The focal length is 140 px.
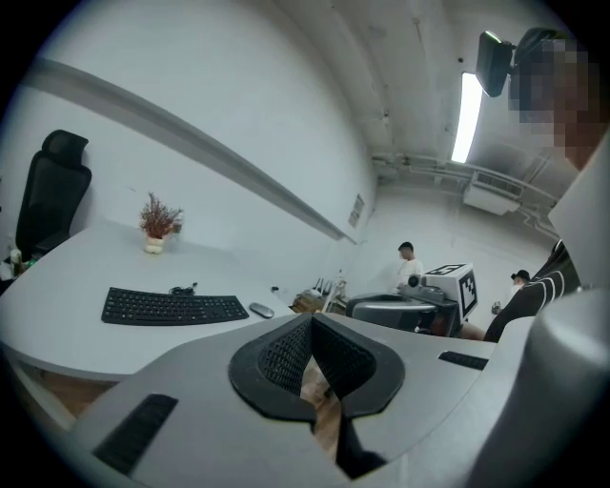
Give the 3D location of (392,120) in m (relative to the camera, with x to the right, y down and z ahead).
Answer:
(1.210, -1.781, 1.526)

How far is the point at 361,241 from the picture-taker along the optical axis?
3104 mm

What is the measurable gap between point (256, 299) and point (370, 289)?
273.7 centimetres

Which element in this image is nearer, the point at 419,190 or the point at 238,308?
the point at 238,308

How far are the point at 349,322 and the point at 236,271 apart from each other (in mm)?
886

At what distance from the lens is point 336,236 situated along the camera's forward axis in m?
2.509

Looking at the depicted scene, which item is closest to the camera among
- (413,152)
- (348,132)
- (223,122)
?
(223,122)

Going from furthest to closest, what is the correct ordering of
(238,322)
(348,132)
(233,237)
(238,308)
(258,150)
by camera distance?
1. (348,132)
2. (233,237)
3. (258,150)
4. (238,308)
5. (238,322)

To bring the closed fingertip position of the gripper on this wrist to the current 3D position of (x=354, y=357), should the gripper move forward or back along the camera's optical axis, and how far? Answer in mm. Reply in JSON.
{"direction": "back", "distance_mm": 50}

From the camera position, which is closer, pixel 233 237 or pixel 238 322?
pixel 238 322

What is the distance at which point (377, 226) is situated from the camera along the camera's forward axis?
2965mm

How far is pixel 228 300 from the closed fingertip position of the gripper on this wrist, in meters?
0.506

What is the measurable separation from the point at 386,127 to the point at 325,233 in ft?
5.901

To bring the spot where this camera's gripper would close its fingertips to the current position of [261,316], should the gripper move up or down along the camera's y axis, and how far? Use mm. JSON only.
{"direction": "down", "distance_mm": 228}

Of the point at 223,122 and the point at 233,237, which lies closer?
the point at 223,122

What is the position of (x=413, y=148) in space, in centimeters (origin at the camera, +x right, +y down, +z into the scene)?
(175.5, -160.0, 183.5)

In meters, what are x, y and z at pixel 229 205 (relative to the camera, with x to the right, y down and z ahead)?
(-0.642, -0.308, 1.060)

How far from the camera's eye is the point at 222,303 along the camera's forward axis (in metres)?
0.443

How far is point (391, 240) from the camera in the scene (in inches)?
108.08

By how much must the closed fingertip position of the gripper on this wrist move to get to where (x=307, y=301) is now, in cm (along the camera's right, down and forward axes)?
(-2.5, 80.0, 190.0)

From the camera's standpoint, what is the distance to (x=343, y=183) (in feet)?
6.313

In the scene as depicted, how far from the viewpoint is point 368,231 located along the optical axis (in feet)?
10.047

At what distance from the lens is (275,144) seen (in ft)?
3.377

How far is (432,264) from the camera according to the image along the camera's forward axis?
2.198m

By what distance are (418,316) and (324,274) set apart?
2.505 metres

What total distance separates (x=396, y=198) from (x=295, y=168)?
2.618m

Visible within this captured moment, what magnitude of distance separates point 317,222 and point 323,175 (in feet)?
2.118
